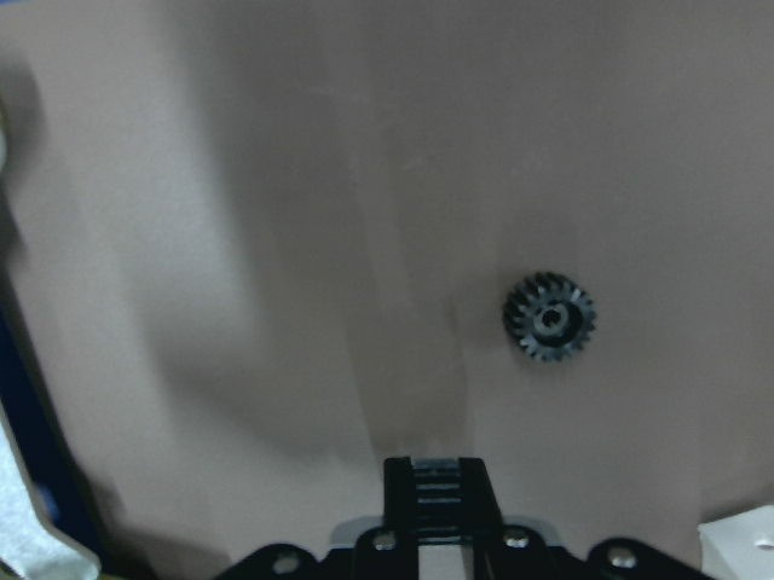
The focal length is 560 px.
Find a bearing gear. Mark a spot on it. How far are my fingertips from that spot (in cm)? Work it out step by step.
Where the fingertips would meet: pixel (433, 493), depth ~ 16.0 cm
Bearing gear: pixel (549, 314), depth ~ 14.5 cm
Ahead = object depth - fingertip depth = 14.5 - 16.0 = -1.5 cm
Right of the fingertips ~ 2.9 cm
Down from the fingertips ~ -5.2 cm
Distance = sqrt(ahead**2 + right**2 + down**2) = sqrt((-1.5)**2 + 2.9**2 + (-5.2)**2) = 6.1 cm
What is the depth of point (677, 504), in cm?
17.5
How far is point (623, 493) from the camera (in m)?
0.172
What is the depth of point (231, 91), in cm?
12.6
